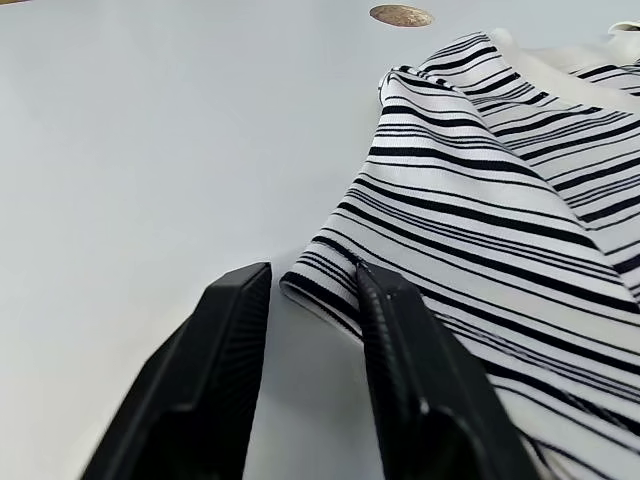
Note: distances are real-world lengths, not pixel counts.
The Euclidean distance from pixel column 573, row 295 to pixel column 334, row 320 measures 7.5 cm.
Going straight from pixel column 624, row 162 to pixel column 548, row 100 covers 5.4 cm.
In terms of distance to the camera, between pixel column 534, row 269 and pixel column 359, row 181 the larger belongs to pixel column 359, row 181.
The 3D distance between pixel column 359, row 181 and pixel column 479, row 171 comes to 5.0 cm.
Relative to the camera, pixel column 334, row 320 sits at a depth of 9.2 cm.
